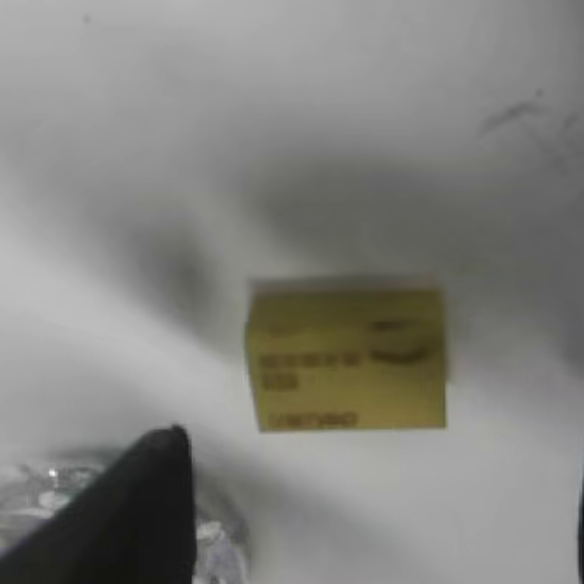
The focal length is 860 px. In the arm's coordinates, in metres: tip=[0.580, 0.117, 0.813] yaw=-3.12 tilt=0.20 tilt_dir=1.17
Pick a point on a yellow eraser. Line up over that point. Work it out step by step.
Yellow eraser: at (349, 356)
Where the gripper would land: (395, 391)
Offset right in the image ≈ -0.008 m
Offset up in the image ≈ 0.007 m
Image right, in the arm's axes = (cos(yaw), sin(yaw)) = (cos(-3.12), sin(-3.12)) = (-1.000, -0.022)
Image up, in the arm's axes = (-sin(yaw), cos(yaw)) = (0.022, -1.000)
Move = offset right × image right + offset up × image up = -0.008 × (-1.000, -0.022) + 0.007 × (0.022, -1.000) = (0.008, -0.007) m
New position = tip + move = (0.580, 0.117) + (0.008, -0.007) = (0.588, 0.110) m
Distance to move = √(0.008² + (-0.007)²) = 0.011 m
Already lined up (within 0.02 m)? 0.011 < 0.02, so yes
